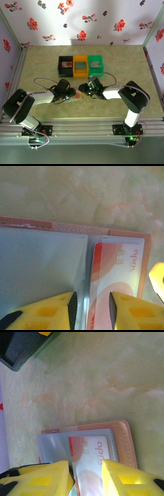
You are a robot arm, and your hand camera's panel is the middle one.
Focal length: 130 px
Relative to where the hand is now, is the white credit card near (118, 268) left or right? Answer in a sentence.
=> The side of the gripper that the white credit card near (118, 268) is on is the right.
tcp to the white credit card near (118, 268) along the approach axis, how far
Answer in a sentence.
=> The white credit card near (118, 268) lies ahead of the gripper tips, along the gripper axis, by 1.7 cm.
